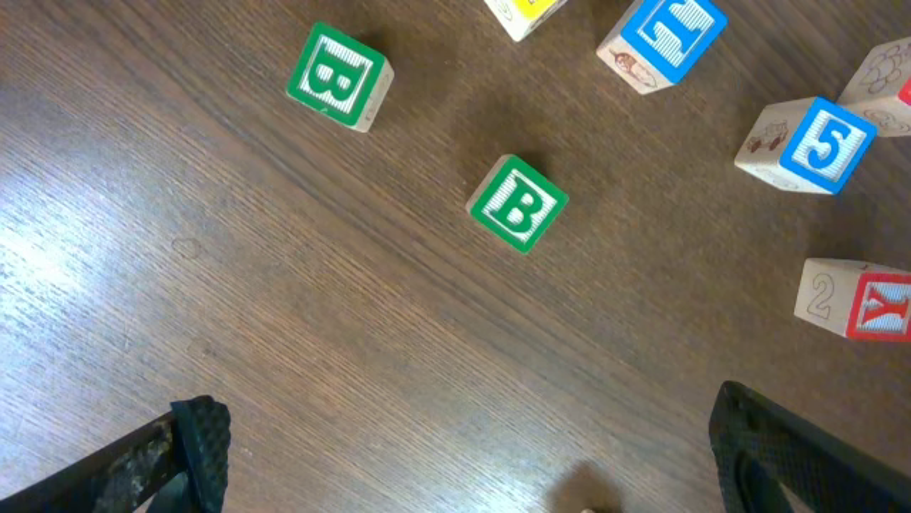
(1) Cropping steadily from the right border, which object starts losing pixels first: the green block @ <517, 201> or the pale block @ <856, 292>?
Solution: the pale block
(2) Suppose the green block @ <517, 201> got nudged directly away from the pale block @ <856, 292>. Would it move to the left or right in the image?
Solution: left
